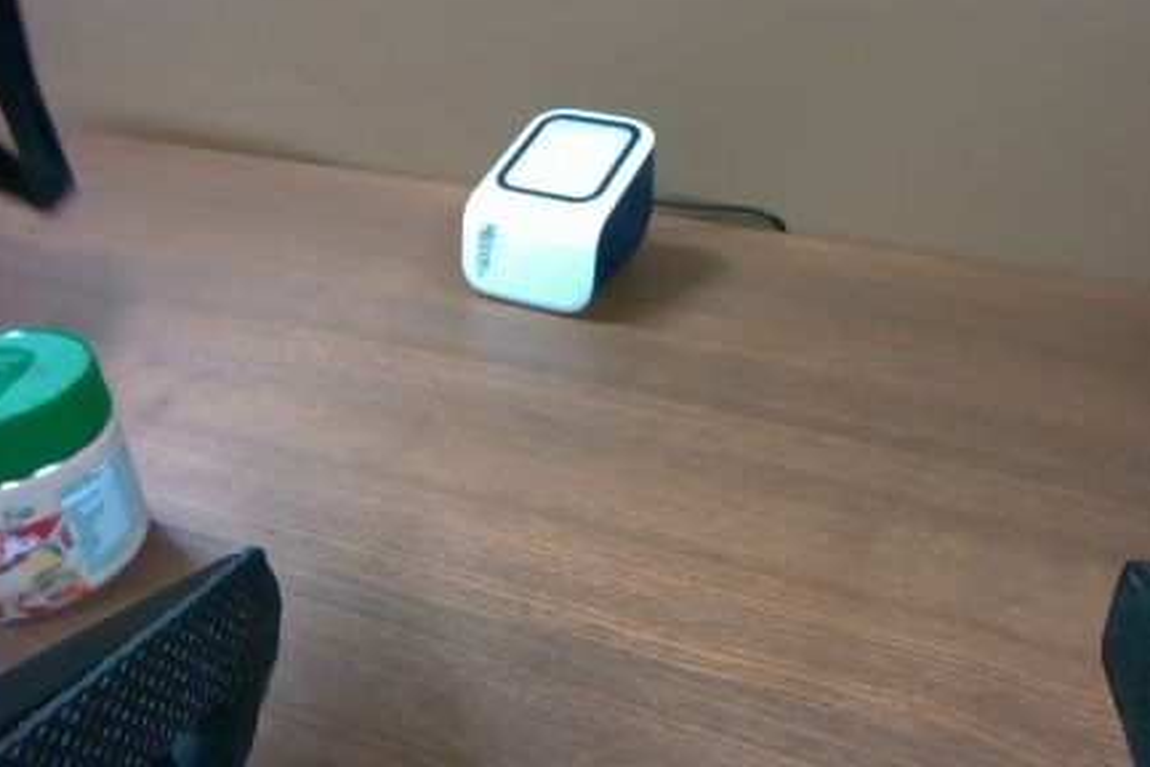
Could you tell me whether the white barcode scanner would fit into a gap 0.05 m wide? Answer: no
